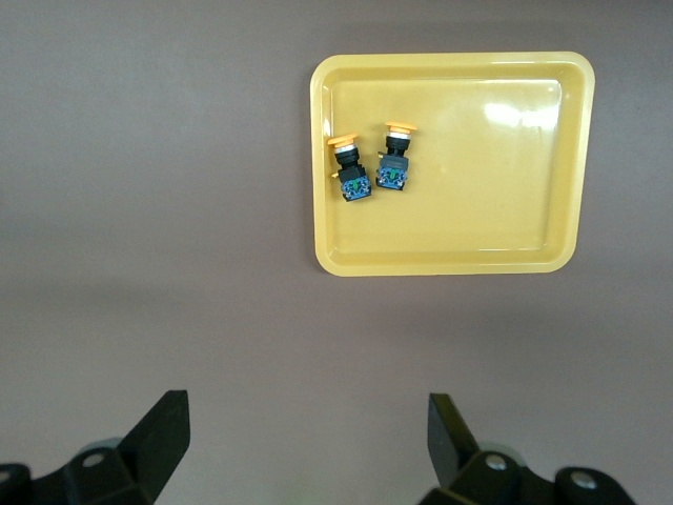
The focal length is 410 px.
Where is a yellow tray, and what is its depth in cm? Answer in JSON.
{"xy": [494, 189], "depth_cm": 52.8}
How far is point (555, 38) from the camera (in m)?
0.485
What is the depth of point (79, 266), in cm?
54.9
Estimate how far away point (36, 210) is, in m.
0.532
